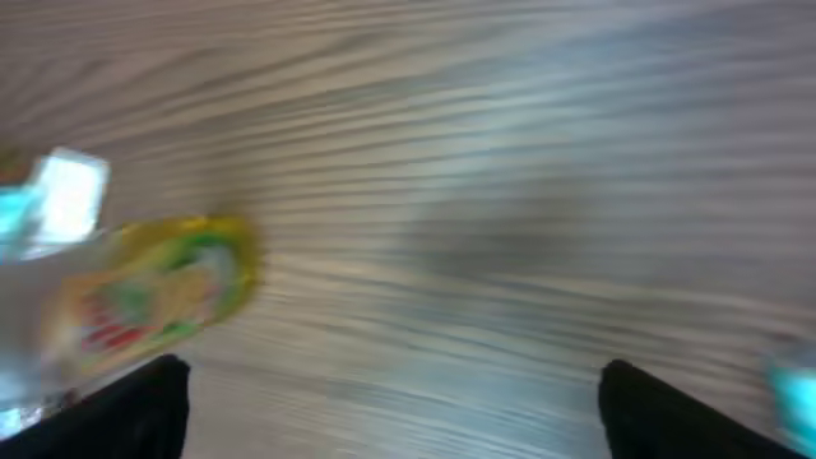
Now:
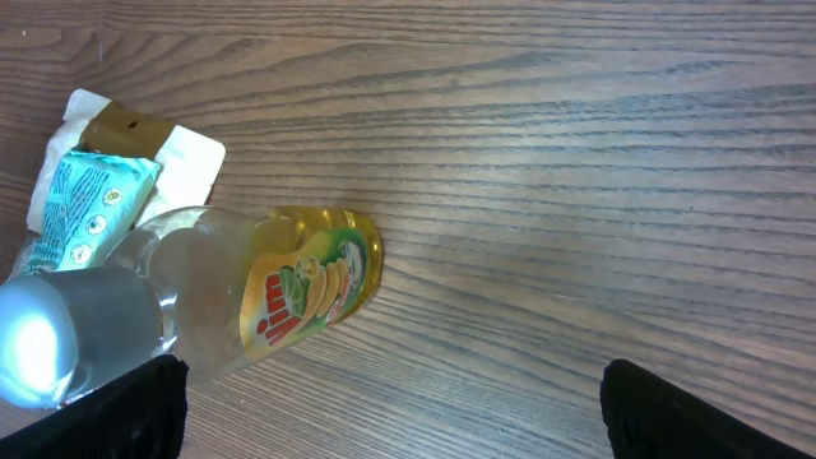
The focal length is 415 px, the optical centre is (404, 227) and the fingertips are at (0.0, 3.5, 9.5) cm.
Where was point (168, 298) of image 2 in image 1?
out of view
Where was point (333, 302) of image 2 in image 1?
[195, 305]
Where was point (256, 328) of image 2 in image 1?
[80, 346]
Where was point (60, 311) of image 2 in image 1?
out of view
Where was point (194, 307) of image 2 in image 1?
out of view
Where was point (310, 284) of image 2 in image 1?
[149, 295]
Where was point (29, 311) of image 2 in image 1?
out of view
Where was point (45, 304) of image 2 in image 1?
out of view
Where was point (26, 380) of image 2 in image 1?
out of view
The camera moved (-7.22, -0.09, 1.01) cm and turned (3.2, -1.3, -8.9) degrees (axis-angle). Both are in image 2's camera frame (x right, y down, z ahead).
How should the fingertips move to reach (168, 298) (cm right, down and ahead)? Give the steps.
Match in image 1: out of view, so can't triangulate
Estimated depth ≈ 11.5 cm
Right of the camera = (x − centre x) × depth ÷ focal length = (168 − 404) × 11.5 ÷ 415 = -6.5 cm
Down from the camera = (y − centre y) × depth ÷ focal length = (298 − 227) × 11.5 ÷ 415 = 2.0 cm
Offset = (right, down, depth) − fingertips = (-6.5, 2.0, 11.5) − (0.0, 3.5, 9.5) = (-6.5, -1.5, 2.0) cm
If I closed now, would that point be between the fingertips? no
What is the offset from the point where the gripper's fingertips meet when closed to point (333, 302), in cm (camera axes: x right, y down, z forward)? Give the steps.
Match in image 1: (195, 305)
Lens distortion: small
Corrected for the turn = (195, 305) rotated by (-3.2, 1.3, 8.9) degrees = (193, 295)
Parallax in x = 193 − 333 = -140 px
Pixels from centre = 193 − 404 = -211 px
Depth = (focal length × move right − pixels from centre × move ahead) ÷ parallax = (415 × (-7.22) − (-211) × 1.01) ÷ (-140) = (-2996.3 − (-213.11)) ÷ (-140) = -2783.19 ÷ (-140) = 19.9 cm
Right of the camera = (x − centre x) × depth ÷ focal length = (333 − 404) × 19.9 ÷ 415 = -3.4 cm
Down from the camera = (y − centre y) × depth ÷ focal length = (302 − 227) × 19.9 ÷ 415 = 3.6 cm
Offset = (right, down, depth) − fingertips = (-3.4, 3.6, 19.9) − (0.0, 3.5, 9.5) = (-3.4, 0.1, 10.4) cm
If I closed now, would that point be between the fingertips? no
